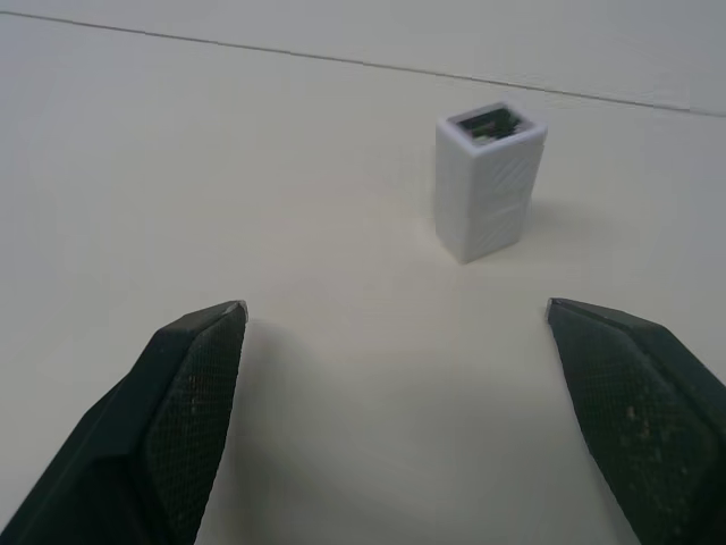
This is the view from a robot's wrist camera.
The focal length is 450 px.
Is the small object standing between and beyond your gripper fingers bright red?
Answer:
No, the small object is white.
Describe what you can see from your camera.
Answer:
Two dark gripper fingers with textured inner faces reach in from the lower left and lower right. Beyond them, a small white block-like piece with an opening in its top stands on a plain, pale surface. A thin dark line runs across the surface near the top of the view.
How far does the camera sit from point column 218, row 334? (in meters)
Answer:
0.082
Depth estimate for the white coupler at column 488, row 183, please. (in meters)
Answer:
0.096
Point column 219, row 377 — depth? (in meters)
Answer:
0.082
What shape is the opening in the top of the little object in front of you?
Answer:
Roughly rectangular
